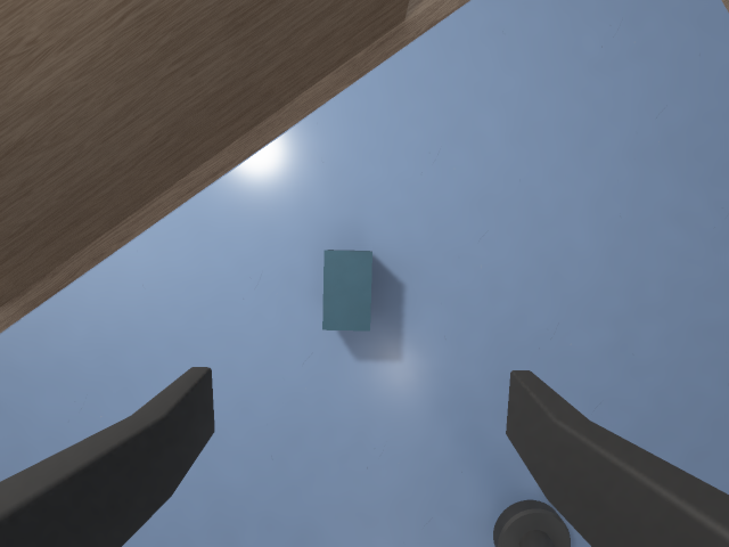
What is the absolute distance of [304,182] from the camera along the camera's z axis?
468 mm

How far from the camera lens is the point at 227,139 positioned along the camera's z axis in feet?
3.937

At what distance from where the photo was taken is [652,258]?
0.487m

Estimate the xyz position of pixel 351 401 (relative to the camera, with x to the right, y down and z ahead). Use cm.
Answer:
(-1.6, 15.6, 48.7)

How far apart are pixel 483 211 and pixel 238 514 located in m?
0.474

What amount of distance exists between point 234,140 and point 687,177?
3.718ft

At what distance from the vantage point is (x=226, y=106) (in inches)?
40.25

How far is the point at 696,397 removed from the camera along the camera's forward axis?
1.641 feet

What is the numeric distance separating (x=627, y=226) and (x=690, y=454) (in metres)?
0.301

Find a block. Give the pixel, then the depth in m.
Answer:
(346, 290), 0.402 m

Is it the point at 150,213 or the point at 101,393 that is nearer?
the point at 101,393

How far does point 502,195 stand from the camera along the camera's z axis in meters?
0.476

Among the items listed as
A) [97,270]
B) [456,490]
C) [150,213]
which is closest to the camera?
[97,270]

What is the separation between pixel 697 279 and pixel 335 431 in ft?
1.575

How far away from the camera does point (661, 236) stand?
0.485 meters

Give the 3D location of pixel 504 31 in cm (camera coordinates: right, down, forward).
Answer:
(16.1, -28.0, 46.3)

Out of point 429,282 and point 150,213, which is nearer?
point 429,282

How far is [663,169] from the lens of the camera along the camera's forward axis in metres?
0.480
